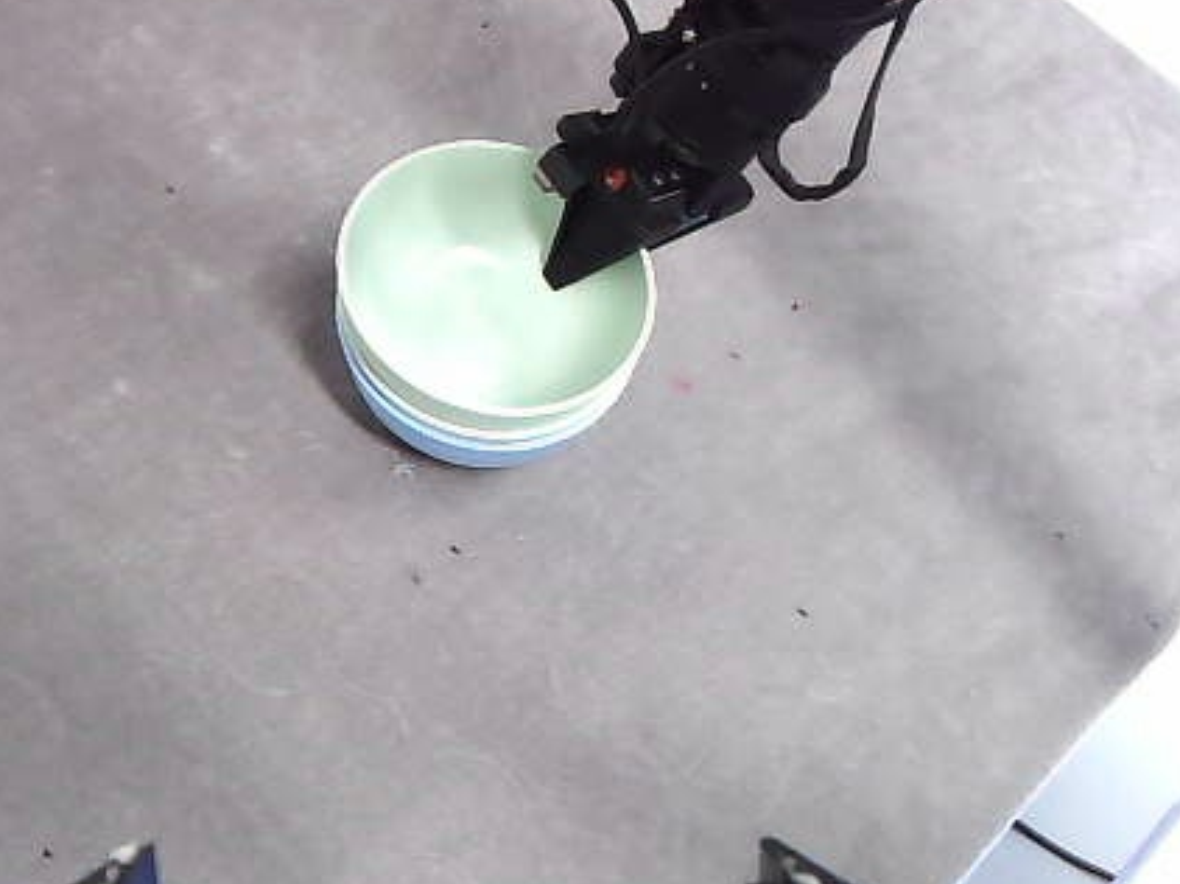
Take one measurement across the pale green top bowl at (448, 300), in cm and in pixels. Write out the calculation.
True span ≈ 13.7 cm
Edge pixels: (370, 182), (600, 390)
Span in the image = √((600 − 370)² + (390 − 182)²) = 310 px
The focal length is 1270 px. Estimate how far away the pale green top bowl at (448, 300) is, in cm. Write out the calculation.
Depth = focal length × true span ÷ span in the image = 1270 × 13.7 ÷ 310 = 56.1 cm
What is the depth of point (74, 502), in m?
0.56
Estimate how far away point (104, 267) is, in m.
0.62
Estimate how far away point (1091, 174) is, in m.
0.79
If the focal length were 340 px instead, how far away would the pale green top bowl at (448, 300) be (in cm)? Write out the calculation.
Depth = focal length × true span ÷ span in the image = 340 × 13.7 ÷ 310 = 15.0 cm
